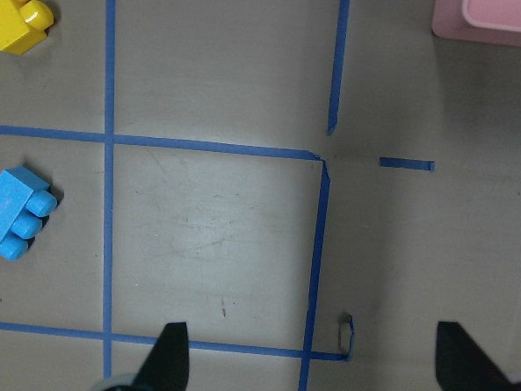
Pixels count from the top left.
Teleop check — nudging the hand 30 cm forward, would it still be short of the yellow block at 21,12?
no
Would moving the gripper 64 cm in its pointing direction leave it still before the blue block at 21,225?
no
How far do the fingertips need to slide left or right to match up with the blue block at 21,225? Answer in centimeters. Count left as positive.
29.6
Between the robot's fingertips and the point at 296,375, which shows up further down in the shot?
the point at 296,375
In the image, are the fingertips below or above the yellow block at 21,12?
below
